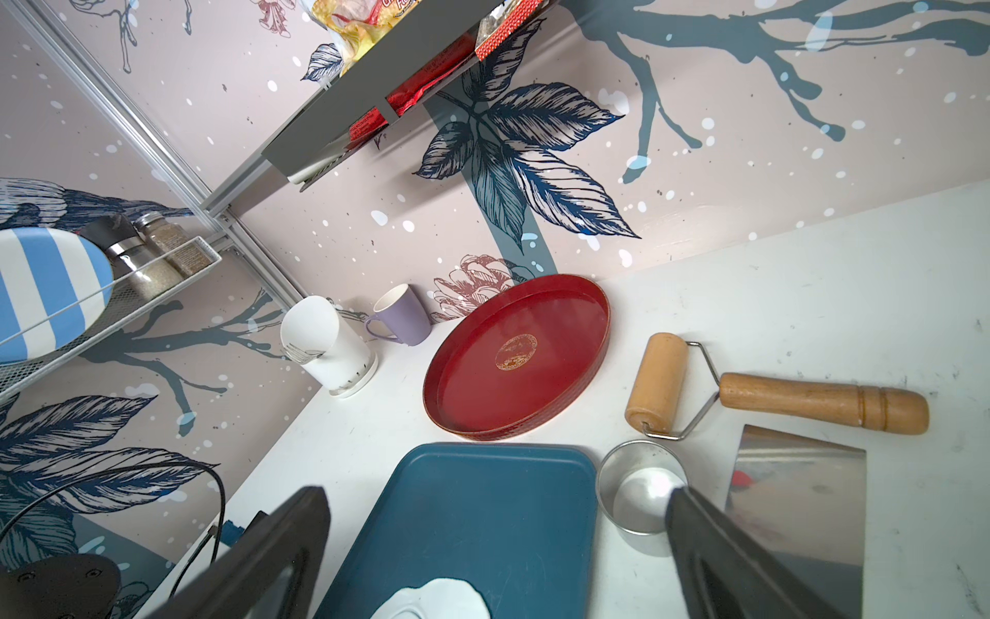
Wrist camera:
Estimate the straight-line distance from the gripper tips to the wooden roller at (881, 409). In millimeters, please. No need to be exact.
Answer: Approx. 297 mm
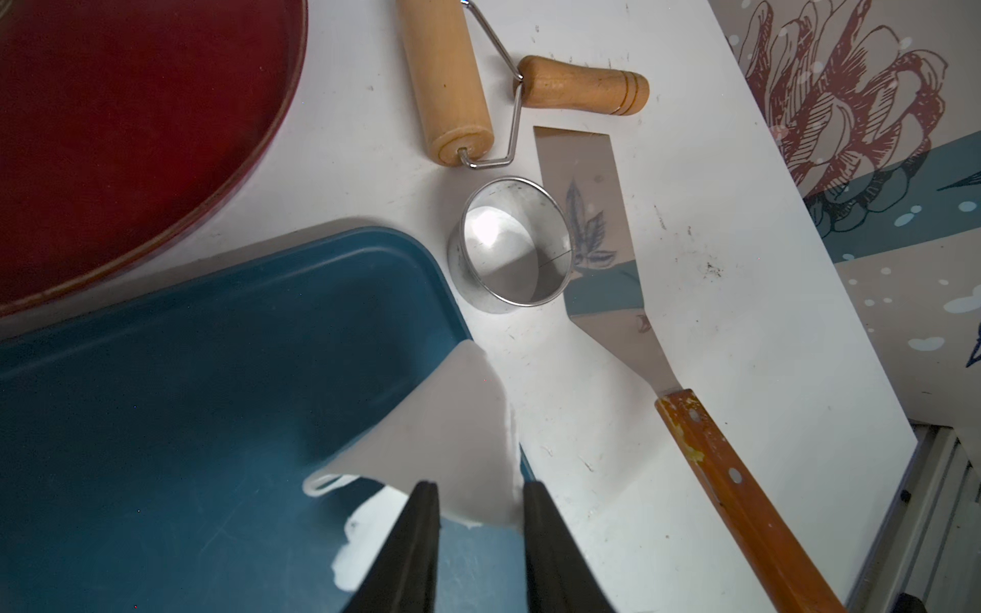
Estimate the straight-line distance from the gripper tips to the glossy red round tray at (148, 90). In millimeters, please. No need to be exact.
Answer: Approx. 223 mm
